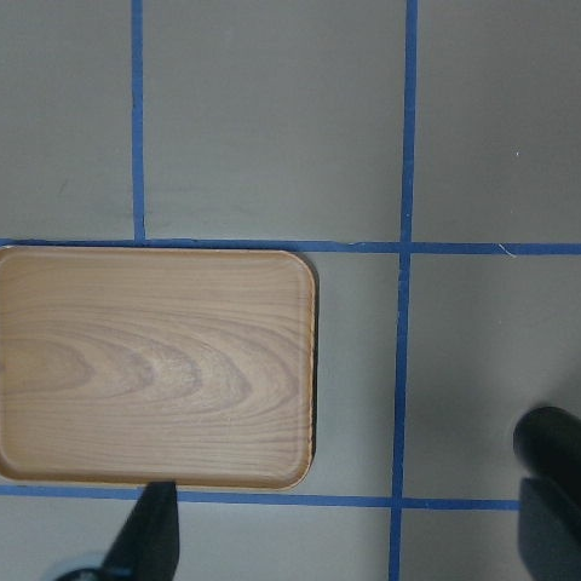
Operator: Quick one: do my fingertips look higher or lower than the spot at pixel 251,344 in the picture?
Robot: lower
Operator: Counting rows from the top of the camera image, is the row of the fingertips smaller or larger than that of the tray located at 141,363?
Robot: larger
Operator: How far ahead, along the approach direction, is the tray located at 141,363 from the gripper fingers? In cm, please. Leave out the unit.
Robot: 36.4
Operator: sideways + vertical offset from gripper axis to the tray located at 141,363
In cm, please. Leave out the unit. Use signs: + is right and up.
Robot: [-16.6, -5.1]
